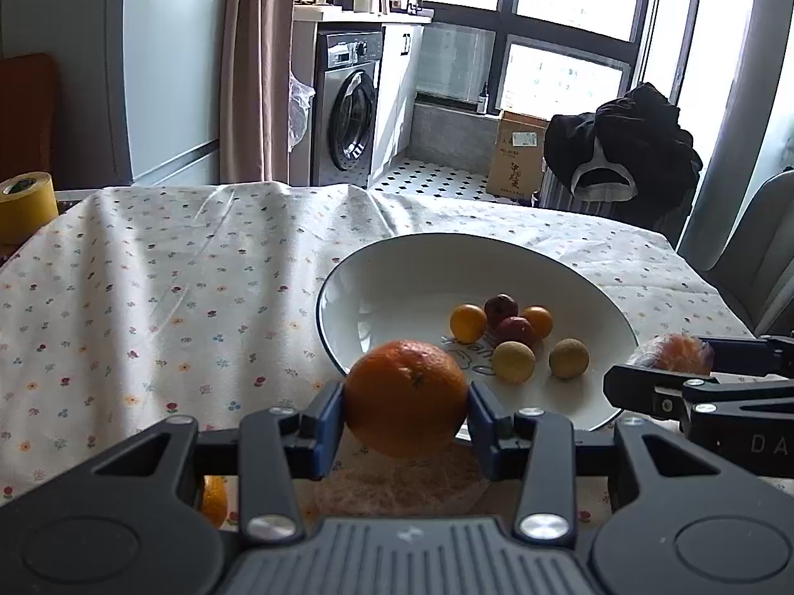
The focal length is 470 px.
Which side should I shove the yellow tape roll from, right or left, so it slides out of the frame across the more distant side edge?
left
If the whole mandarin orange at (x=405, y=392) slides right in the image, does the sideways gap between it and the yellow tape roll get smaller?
no
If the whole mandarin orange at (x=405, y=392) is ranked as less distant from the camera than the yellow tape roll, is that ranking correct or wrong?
correct
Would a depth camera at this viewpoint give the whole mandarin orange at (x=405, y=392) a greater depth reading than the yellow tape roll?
no
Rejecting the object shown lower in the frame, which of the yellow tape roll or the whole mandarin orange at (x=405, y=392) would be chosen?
the yellow tape roll
